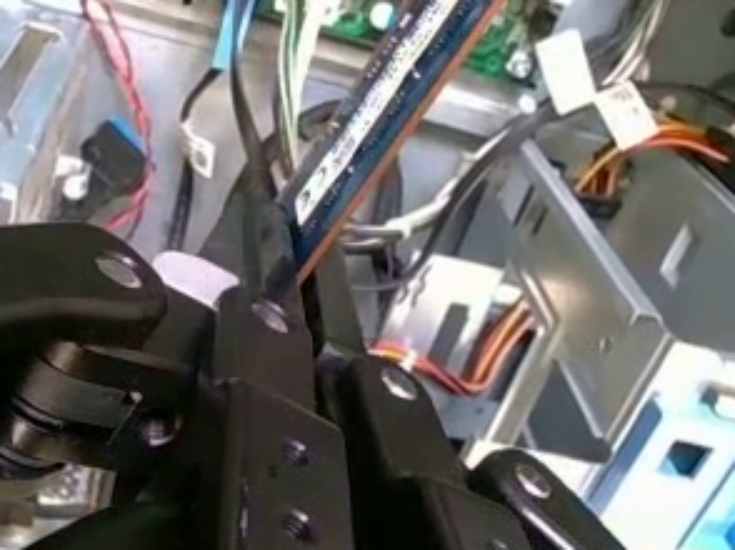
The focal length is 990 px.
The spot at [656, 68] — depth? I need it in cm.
36.8 centimeters
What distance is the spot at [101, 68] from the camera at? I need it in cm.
34.0 centimeters
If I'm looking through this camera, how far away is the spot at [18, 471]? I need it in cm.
10.5 centimeters
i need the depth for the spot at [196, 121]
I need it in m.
0.346 meters
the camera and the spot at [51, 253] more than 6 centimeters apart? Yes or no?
Yes
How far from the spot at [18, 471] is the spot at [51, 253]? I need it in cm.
2.4 centimeters
